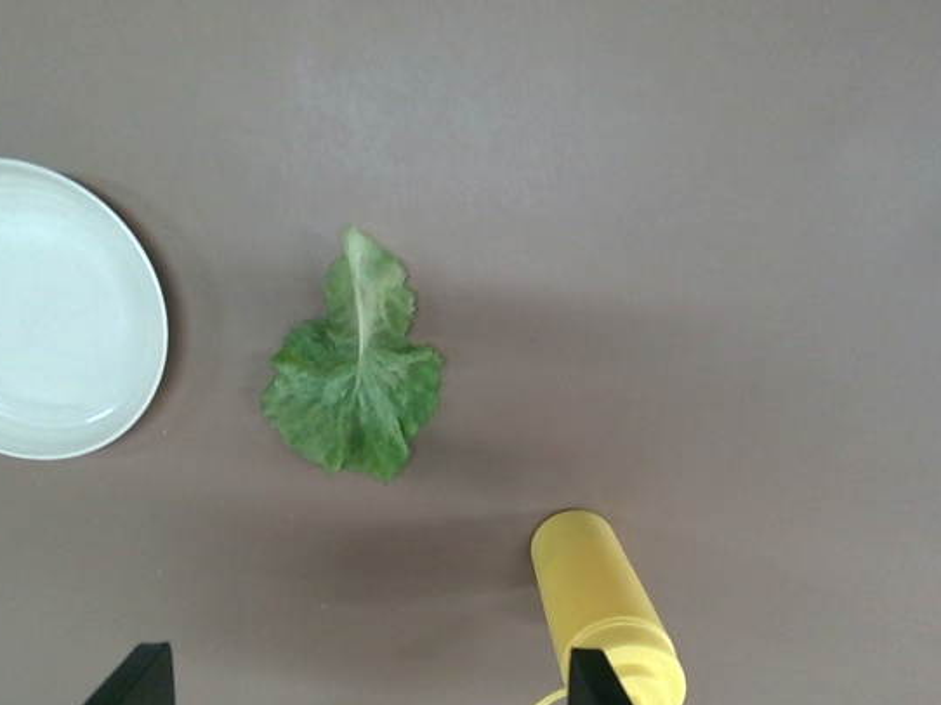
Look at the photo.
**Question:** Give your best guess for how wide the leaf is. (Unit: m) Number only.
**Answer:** 0.111

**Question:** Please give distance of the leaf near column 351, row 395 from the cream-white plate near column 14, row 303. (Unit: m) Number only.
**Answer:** 0.239

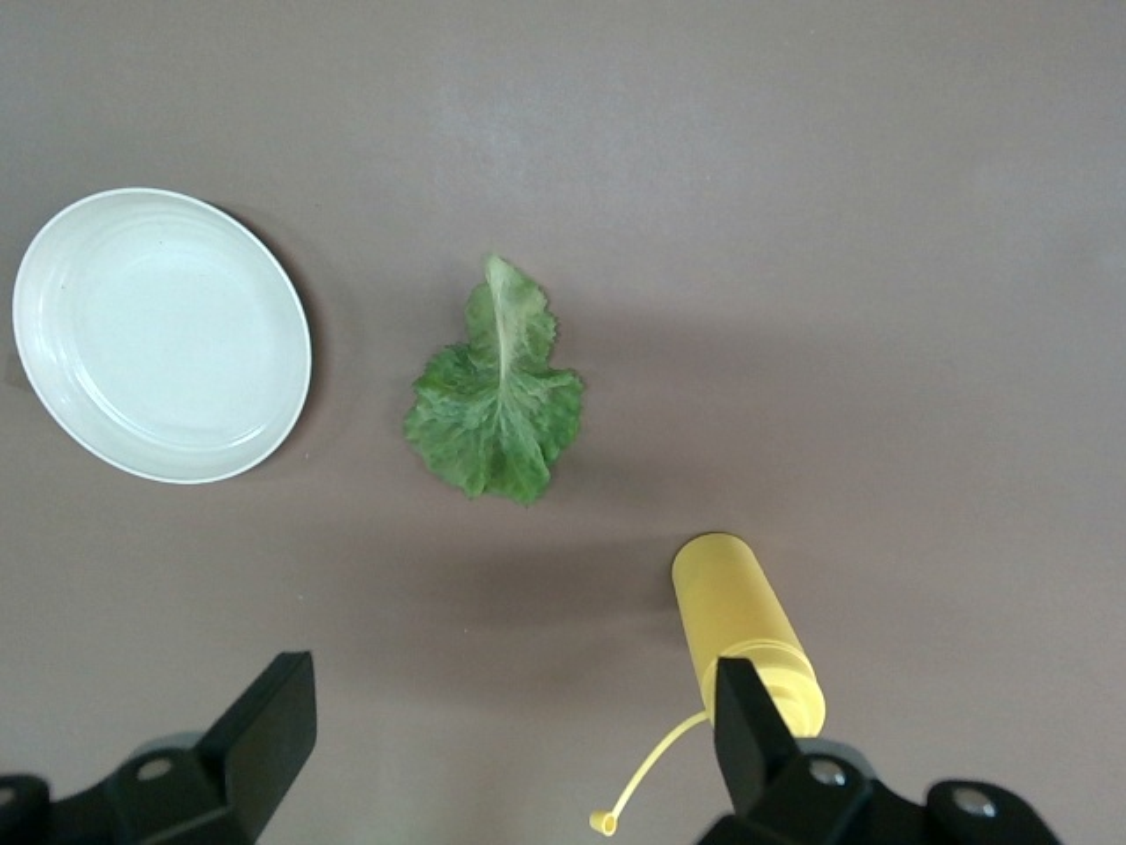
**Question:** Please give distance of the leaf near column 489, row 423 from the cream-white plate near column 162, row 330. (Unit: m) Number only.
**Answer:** 0.235

